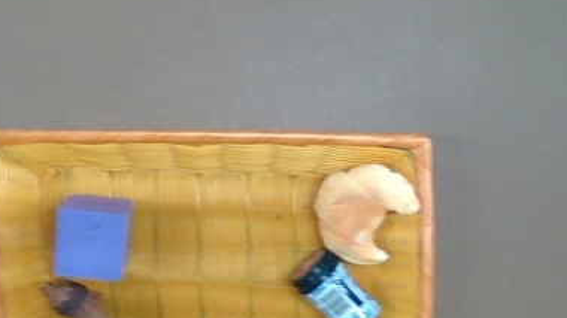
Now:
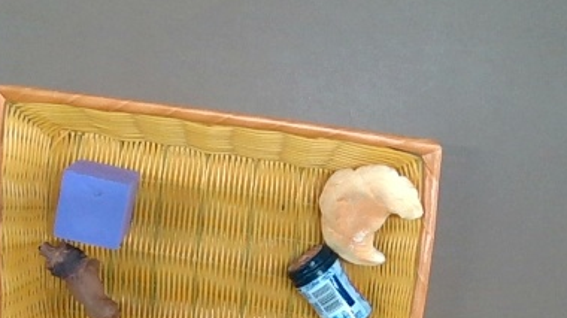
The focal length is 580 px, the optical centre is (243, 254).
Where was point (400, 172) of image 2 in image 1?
[392, 168]
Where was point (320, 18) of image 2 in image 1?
[293, 26]
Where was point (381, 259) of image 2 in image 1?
[383, 256]
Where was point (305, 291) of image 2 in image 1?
[312, 298]
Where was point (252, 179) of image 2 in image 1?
[246, 193]
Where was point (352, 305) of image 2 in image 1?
[361, 305]
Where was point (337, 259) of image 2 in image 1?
[340, 261]
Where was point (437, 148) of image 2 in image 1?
[426, 141]
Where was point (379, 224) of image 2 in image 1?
[378, 223]
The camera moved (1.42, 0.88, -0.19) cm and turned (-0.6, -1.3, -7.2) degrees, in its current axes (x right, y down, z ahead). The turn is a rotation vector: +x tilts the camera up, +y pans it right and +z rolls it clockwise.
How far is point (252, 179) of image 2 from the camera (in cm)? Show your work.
In image 1: (246, 193)
Lens distortion: small
With the camera's turn undone = (246, 193) rotated by (0.6, 1.3, 7.2) degrees = (267, 189)
Parallax in x = 267 - 252 = 15 px
Pixels from centre = 267 - 243 = 24 px
Depth = (focal length * move right - pixels from centre * move ahead) / parallax = (580 * 1.42 - 24 * (-0.19)) / 15 = (823.6 - (-4.56)) / 15 = 828.16 / 15 = 55.2 cm
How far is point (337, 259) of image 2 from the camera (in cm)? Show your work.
In image 1: (340, 261)
Lens distortion: small
With the camera's turn undone = (340, 261) rotated by (0.6, 1.3, 7.2) degrees = (352, 268)
Parallax in x = 352 - 337 = 15 px
Pixels from centre = 352 - 243 = 109 px
Depth = (focal length * move right - pixels from centre * move ahead) / parallax = (580 * 1.42 - 109 * (-0.19)) / 15 = (823.6 - (-20.71)) / 15 = 844.31 / 15 = 56.3 cm
